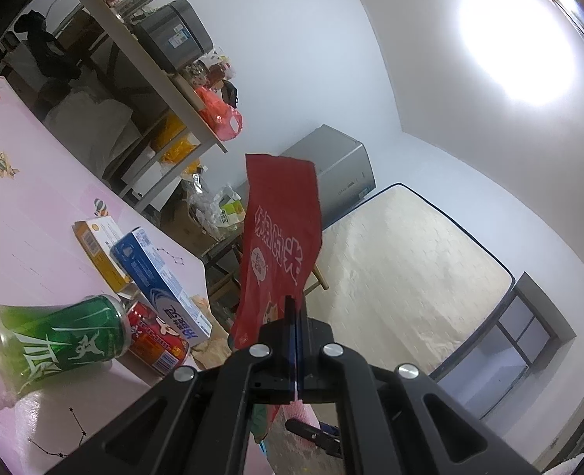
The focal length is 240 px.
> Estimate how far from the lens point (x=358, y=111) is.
2395 millimetres
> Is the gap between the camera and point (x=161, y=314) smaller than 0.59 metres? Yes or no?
yes
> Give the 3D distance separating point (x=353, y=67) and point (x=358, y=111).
535 millimetres
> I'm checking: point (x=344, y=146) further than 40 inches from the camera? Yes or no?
yes
